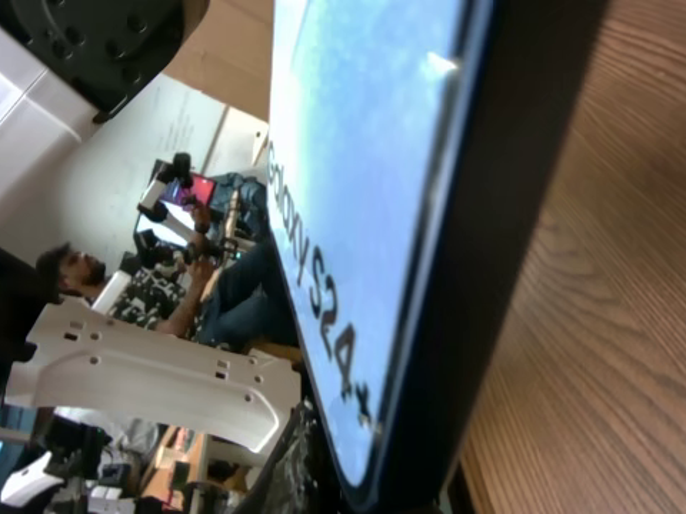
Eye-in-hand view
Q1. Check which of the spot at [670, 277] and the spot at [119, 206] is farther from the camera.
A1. spot at [119, 206]

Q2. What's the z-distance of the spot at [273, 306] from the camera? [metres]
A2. 2.13

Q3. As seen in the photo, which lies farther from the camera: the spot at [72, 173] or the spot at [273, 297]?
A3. spot at [72, 173]

